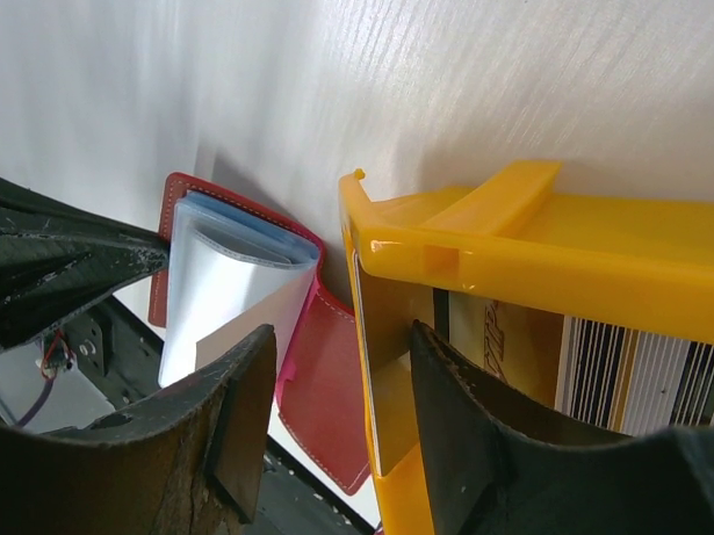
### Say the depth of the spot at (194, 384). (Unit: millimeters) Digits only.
92

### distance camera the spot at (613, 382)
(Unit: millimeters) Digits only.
119

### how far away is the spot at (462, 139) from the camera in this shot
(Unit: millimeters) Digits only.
150

